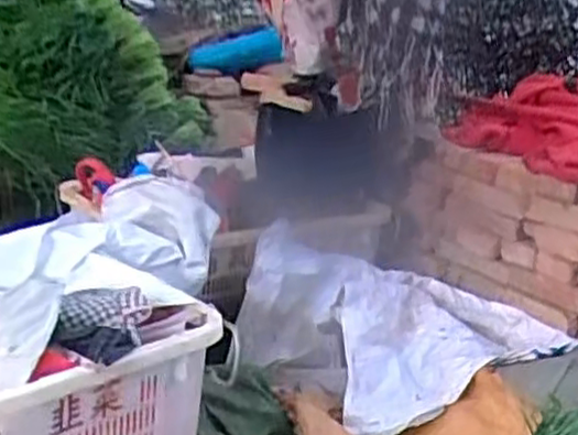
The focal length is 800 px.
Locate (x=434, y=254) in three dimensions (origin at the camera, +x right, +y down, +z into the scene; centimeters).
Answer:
(39.4, 10.1, 215.5)

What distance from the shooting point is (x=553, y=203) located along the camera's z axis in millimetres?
1718

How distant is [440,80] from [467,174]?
287mm

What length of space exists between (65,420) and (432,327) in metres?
0.846

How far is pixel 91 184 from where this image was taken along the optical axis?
1.859m

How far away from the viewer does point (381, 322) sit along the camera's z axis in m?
1.590

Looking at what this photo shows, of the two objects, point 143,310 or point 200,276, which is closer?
point 143,310

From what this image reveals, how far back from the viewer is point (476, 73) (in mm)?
2191

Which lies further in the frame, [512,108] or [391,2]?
[512,108]

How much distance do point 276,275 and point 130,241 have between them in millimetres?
311

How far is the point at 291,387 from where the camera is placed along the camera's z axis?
1691 mm

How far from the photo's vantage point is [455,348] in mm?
1633

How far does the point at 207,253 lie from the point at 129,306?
19.71 inches

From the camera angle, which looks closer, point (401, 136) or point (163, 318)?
point (163, 318)

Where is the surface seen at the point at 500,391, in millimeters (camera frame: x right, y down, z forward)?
(376, 309, 1382)

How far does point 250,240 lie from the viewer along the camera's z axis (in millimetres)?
1822

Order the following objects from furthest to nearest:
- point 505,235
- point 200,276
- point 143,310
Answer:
point 505,235
point 200,276
point 143,310

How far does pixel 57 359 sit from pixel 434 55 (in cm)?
121.8

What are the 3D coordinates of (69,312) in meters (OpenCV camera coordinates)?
(-0.307, 0.136, 1.179)

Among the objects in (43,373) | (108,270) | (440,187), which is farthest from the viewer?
(440,187)

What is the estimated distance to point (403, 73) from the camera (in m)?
1.816

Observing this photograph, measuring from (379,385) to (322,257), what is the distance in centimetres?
37.9

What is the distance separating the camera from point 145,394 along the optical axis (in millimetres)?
1161
